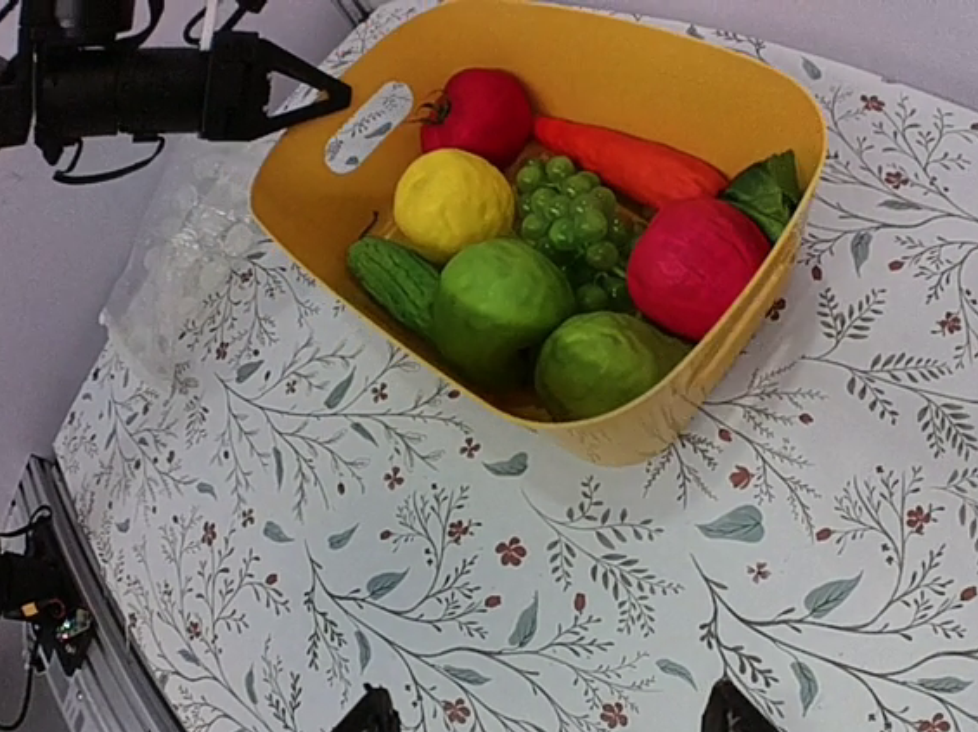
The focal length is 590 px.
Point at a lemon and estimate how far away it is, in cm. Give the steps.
Position in the image: (456, 203)
Edges: (399, 224), (505, 177)
Size in pixels = √((505 − 399)² + (224 − 177)²) = 116 px
Real size ≈ 7.1 cm
Distance = focal length × real size ÷ size in pixels = 590 × 7.1 ÷ 116 = 36.1 cm
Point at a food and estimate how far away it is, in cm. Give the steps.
Position in the image: (601, 359)
Edges: (542, 398), (650, 326)
Size in pixels = √((650 − 542)² + (398 − 326)²) = 130 px
Real size ≈ 6.2 cm
Distance = focal length × real size ÷ size in pixels = 590 × 6.2 ÷ 130 = 28.1 cm
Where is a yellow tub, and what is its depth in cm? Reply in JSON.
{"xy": [686, 94], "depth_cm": 29.2}
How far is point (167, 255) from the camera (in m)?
0.570
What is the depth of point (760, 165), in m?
0.271
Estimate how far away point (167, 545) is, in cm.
41.5
